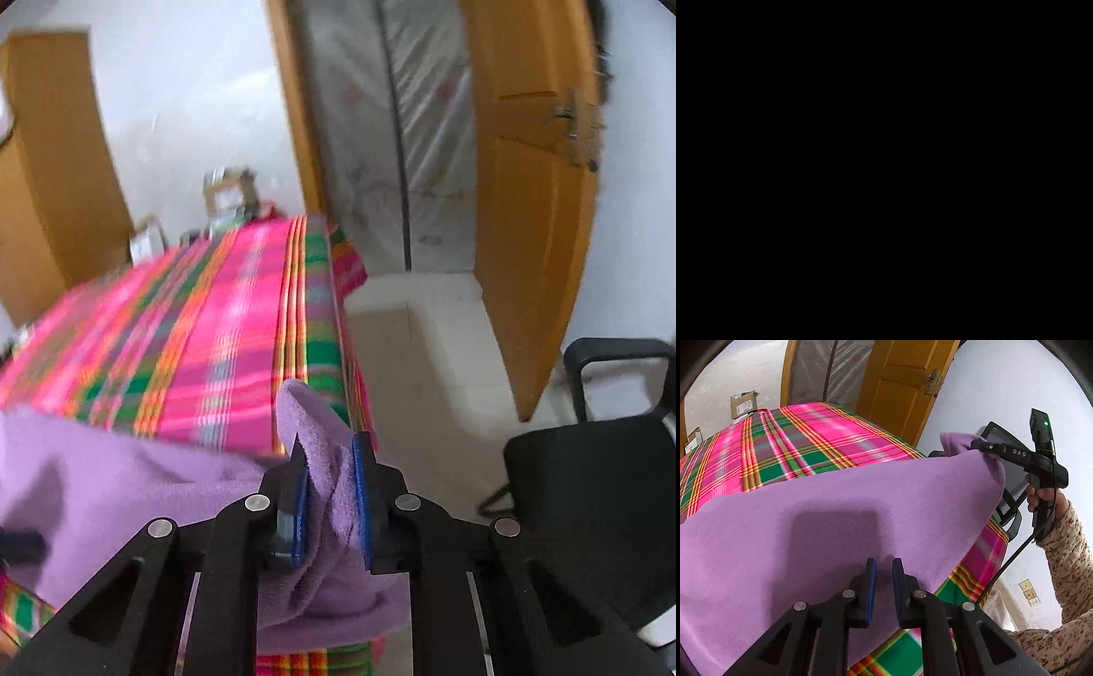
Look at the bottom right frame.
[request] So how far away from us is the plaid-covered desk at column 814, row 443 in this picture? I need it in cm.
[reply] 25.2
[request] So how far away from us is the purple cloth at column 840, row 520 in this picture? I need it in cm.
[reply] 14.2
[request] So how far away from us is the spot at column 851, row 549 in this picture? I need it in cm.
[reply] 13.1
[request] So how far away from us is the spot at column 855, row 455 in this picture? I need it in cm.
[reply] 25.3
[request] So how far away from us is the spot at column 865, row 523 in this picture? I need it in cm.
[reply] 14.7
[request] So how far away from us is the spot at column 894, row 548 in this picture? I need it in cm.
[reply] 14.2
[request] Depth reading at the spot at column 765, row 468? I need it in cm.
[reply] 18.4
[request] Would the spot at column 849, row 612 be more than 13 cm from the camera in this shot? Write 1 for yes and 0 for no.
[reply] 0
